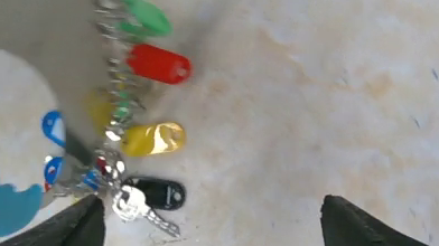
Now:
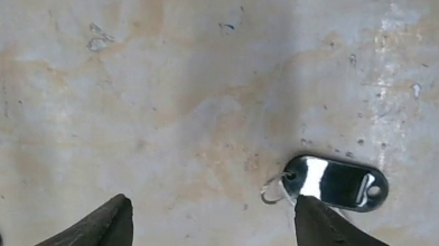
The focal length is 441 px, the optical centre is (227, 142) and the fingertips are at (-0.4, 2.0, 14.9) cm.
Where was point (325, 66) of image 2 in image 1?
out of view
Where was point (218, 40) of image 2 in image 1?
[405, 125]
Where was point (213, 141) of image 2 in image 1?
[359, 174]
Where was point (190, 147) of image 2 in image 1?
[344, 168]
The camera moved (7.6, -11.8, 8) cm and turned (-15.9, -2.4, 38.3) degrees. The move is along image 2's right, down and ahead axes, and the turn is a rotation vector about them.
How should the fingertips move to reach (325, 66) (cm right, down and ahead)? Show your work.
Same point in image 1: out of view, so can't triangulate
Depth by eye ≈ 18.6 cm
Right of the camera = (x - centre x) · depth / focal length = (325 - 227) · 18.6 / 441 = 4.1 cm
Down from the camera = (y - centre y) · depth / focal length = (66 - 142) · 18.6 / 441 = -3.2 cm
Offset = (right, down, depth) - fingertips = (4.1, -3.2, 18.6) - (-0.4, 2.0, 14.9) = (4.5, -5.2, 3.7) cm
Between the fingers? no
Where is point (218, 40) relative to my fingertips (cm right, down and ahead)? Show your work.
Same point in image 1: (405, 125)
Lens distortion: small
Corrected for the turn = (405, 125) rotated by (15.9, 2.4, -38.3) degrees = (346, -122)
Disparity in y = -122 - 40 = -162 px
Pixels from centre = -122 - 142 = -264 px
Depth = (focal length · move down - pixels from centre · move ahead) / disparity = (441 · (-11.8) - (-264) · 8) / (-162) = (-5203.8 - (-2112)) / (-162) = -3091.8 / (-162) = 19.1 cm
Right of the camera = (x - centre x) · depth / focal length = (218 - 227) · 19.1 / 441 = -0.4 cm
Down from the camera = (y - centre y) · depth / focal length = (40 - 142) · 19.1 / 441 = -4.4 cm
Offset = (right, down, depth) - fingertips = (-0.4, -4.4, 19.1) - (-0.4, 2.0, 14.9) = (0.0, -6.4, 4.2) cm
Between the fingers? no
